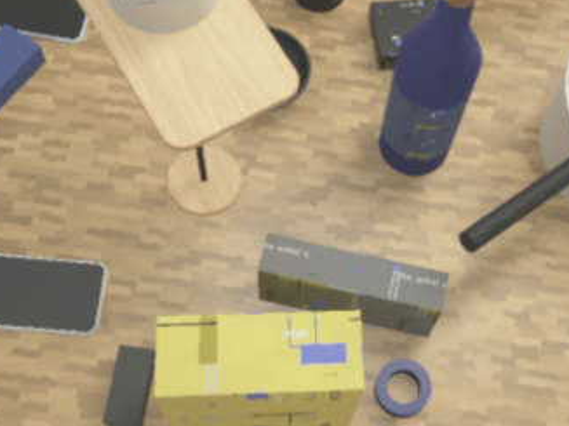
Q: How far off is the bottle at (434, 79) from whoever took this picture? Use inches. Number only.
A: 33.5
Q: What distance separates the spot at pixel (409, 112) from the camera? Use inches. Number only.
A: 35.9
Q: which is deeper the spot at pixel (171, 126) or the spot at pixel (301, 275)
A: spot at pixel (301, 275)
